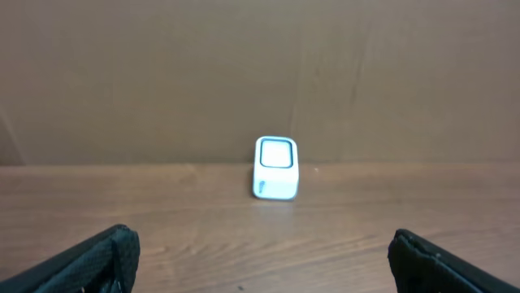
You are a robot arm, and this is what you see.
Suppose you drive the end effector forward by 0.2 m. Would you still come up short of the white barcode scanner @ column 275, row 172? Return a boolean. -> True
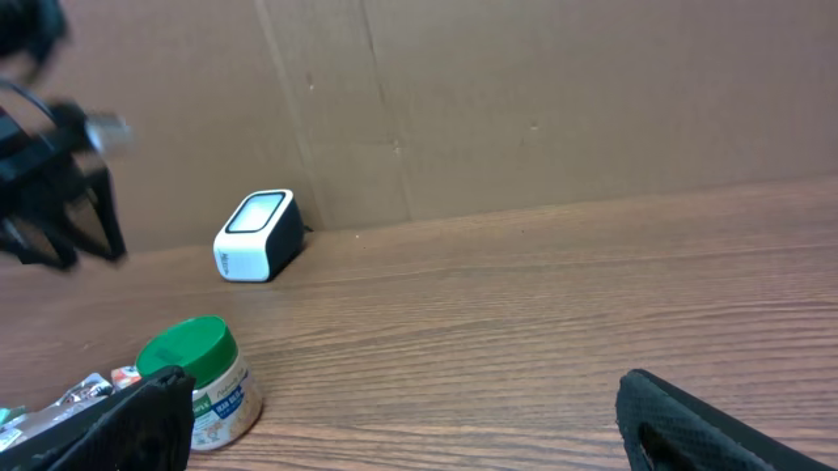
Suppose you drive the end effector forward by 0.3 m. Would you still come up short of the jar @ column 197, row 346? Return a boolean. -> False
